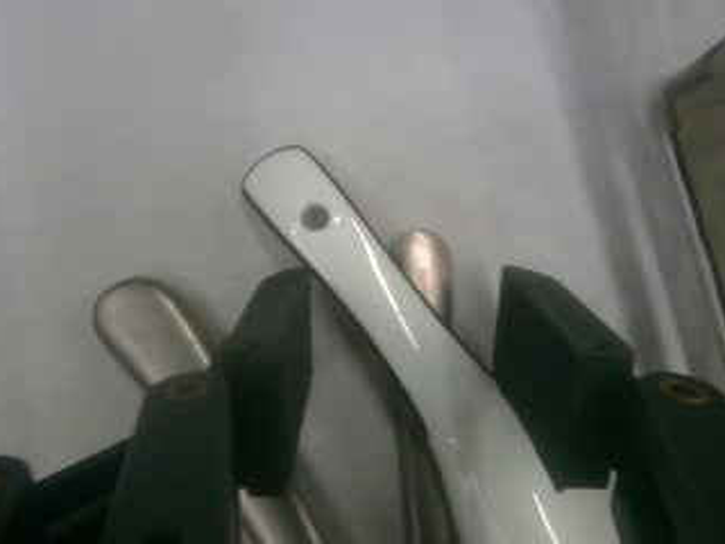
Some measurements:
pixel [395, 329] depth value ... 9.8 cm
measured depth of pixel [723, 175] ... 10.6 cm
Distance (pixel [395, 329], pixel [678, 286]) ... 7.2 cm
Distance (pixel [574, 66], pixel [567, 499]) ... 9.9 cm
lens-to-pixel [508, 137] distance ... 11.9 cm
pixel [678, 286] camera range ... 11.7 cm
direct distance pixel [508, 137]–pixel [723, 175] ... 4.6 cm
